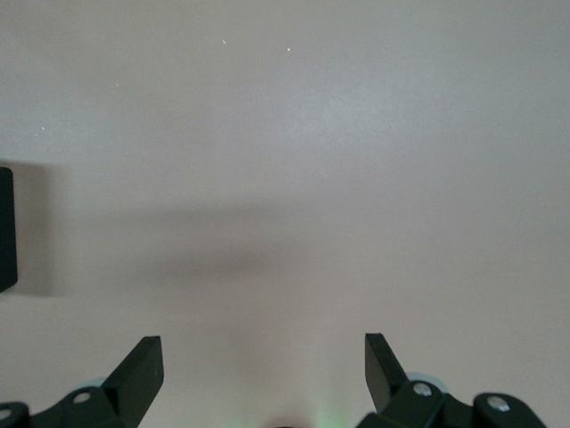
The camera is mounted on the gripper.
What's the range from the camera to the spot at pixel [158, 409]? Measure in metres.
0.701m

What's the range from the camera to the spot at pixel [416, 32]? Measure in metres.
0.567m

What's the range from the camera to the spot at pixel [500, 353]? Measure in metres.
0.663m

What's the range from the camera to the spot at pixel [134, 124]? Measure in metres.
0.603m

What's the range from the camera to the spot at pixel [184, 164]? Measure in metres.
0.613m

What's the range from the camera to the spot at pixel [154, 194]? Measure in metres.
0.624m

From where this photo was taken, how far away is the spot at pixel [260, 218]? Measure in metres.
0.627m

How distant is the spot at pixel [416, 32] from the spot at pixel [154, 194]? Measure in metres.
0.530m

